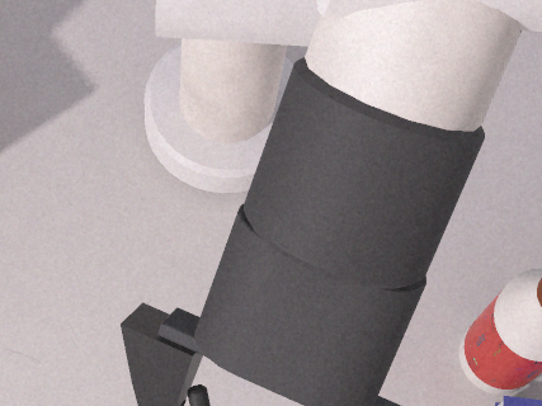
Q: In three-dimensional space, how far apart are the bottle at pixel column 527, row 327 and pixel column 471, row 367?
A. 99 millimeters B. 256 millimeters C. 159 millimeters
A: A. 99 millimeters
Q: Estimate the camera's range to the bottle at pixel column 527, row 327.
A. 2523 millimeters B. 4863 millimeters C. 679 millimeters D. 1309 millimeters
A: C. 679 millimeters
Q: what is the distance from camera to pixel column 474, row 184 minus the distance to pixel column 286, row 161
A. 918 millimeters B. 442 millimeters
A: B. 442 millimeters
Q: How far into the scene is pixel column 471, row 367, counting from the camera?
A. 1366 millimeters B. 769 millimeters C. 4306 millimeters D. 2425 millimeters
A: B. 769 millimeters
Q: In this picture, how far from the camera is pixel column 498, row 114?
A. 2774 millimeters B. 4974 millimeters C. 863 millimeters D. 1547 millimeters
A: C. 863 millimeters
